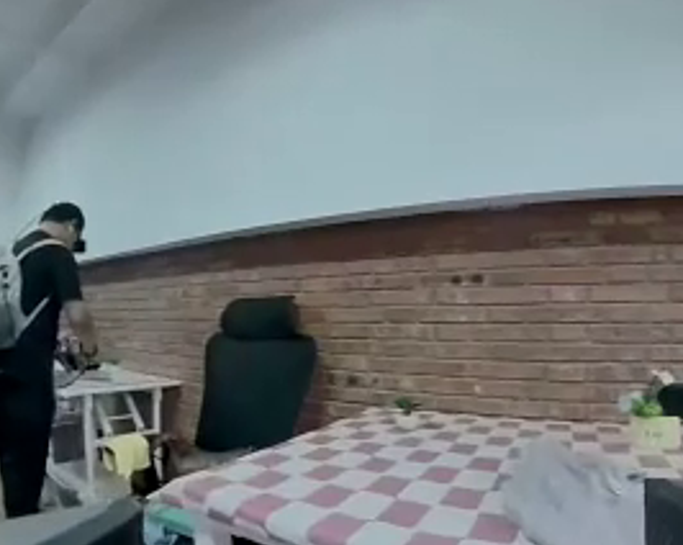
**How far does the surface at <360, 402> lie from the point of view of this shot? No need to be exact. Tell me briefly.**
It's about 1.4 m away.

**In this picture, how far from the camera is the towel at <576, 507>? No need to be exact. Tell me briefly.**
Maybe 0.5 m.

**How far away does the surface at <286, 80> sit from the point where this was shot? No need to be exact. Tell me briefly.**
1.6 m or so.

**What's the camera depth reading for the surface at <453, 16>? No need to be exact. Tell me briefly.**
Its depth is about 1.2 m.

